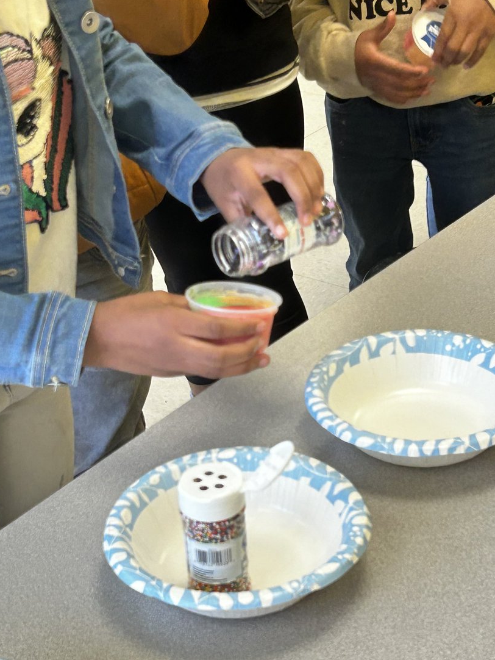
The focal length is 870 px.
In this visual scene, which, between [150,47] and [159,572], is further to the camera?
[150,47]

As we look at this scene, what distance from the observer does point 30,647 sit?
0.65 metres

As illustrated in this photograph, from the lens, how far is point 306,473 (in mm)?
764

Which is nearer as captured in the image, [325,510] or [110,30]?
[325,510]

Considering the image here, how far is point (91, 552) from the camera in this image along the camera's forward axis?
2.41ft

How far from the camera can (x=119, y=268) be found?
104cm

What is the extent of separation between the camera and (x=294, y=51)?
1.47m

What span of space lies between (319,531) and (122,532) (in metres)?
0.17

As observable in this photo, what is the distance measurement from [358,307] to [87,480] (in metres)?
0.41

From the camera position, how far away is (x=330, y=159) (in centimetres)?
306

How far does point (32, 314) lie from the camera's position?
72 cm

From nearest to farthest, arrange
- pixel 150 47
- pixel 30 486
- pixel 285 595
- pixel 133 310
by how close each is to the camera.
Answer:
pixel 285 595 < pixel 133 310 < pixel 30 486 < pixel 150 47

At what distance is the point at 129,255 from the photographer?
104 cm

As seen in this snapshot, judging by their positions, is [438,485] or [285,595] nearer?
[285,595]

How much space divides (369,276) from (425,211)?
100 cm

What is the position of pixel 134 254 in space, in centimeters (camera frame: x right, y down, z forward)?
(-13, -9, 104)

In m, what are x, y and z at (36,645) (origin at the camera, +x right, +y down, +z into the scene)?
(-0.16, 0.24, 0.65)

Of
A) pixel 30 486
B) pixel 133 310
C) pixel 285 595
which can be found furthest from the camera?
pixel 30 486

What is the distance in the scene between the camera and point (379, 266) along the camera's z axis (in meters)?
1.80

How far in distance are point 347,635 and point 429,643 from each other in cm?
6

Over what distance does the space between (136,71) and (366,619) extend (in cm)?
64

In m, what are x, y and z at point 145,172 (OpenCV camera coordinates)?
(-0.15, -0.22, 1.25)

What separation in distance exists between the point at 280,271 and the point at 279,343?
2.01ft
